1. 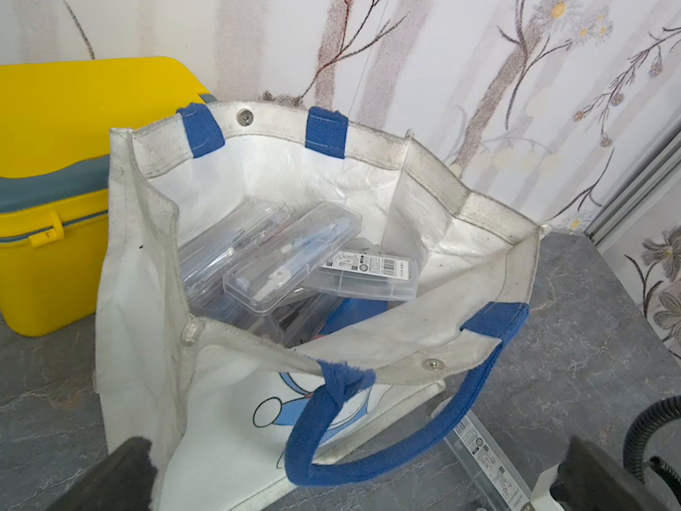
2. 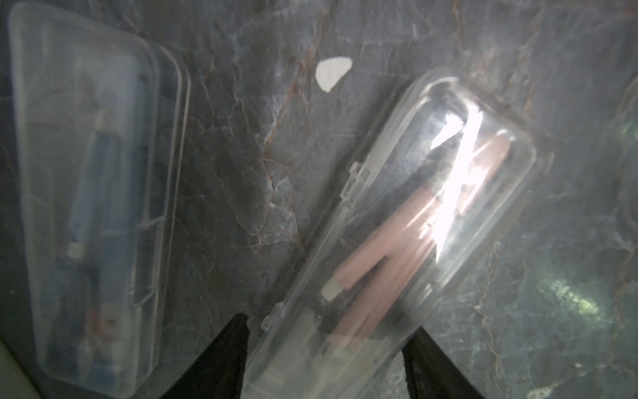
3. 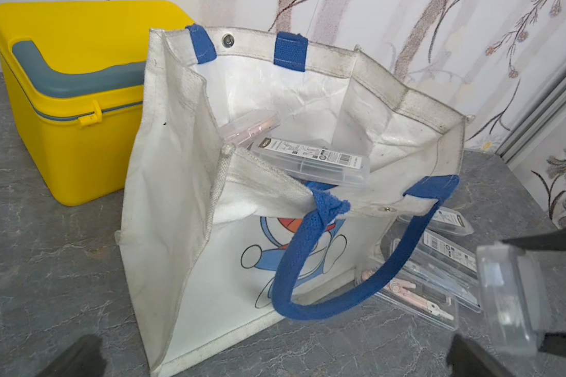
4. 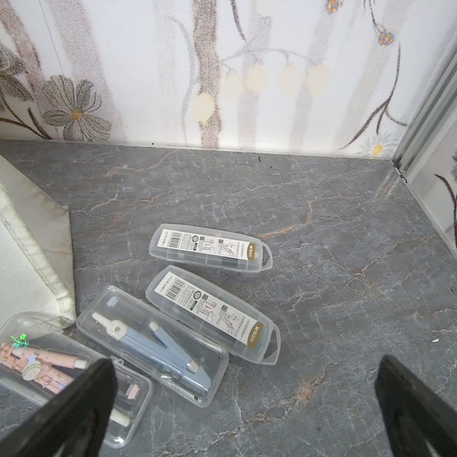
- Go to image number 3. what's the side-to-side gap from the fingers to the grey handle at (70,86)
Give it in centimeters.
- 17.6 centimetres to the left
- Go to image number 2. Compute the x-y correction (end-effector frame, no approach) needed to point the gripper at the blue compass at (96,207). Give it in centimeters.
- 9.0 centimetres to the left, then 4.5 centimetres up
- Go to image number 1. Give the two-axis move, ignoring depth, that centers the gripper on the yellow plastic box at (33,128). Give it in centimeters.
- 23.3 centimetres to the left, then 1.2 centimetres up
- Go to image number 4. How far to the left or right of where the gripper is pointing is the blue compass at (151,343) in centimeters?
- 8.5 centimetres to the left
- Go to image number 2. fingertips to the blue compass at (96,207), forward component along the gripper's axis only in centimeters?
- 1.4 centimetres
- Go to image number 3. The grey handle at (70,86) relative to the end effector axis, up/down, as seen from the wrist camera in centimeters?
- 0.6 centimetres up
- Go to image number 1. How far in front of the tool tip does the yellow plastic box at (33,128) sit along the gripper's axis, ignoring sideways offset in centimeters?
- 23.0 centimetres
